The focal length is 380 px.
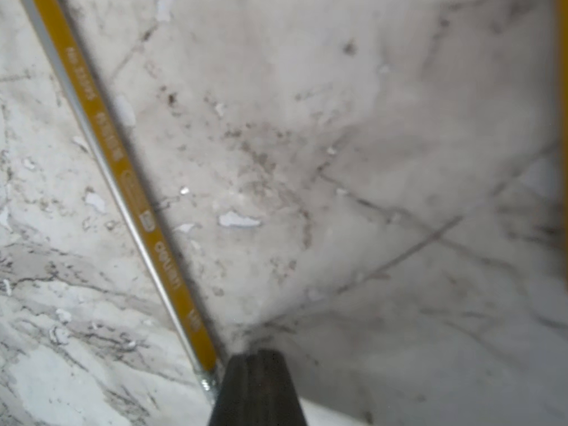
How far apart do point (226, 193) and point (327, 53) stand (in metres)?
0.04

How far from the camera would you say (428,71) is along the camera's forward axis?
6.3cm

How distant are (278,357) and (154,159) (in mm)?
53

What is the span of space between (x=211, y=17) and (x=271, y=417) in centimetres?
7.2

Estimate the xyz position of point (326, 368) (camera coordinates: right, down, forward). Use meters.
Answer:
(0.010, 0.035, 0.098)

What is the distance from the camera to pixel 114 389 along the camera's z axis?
131mm

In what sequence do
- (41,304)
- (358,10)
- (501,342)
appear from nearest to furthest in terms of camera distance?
(358,10), (501,342), (41,304)

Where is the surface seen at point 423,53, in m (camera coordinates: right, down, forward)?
(0.023, -0.024, 0.062)

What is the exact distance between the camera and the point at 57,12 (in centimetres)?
7.3

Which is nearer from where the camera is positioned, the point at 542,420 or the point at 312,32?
the point at 312,32

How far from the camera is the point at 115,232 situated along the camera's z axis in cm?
9.9

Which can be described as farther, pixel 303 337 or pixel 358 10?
pixel 303 337

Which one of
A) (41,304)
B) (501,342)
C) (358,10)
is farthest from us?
(41,304)

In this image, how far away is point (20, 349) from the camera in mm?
140

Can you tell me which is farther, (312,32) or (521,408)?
(521,408)

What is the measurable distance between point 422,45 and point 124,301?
0.324 ft

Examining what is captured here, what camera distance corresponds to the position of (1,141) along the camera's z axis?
9.7 centimetres

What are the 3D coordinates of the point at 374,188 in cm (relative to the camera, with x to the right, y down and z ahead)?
(1.7, -0.5, 7.4)

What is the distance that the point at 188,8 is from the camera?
0.07m

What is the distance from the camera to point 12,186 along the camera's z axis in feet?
0.34

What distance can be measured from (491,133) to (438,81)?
1.2 cm

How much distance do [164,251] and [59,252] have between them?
0.04 m

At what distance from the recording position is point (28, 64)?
8.3 centimetres
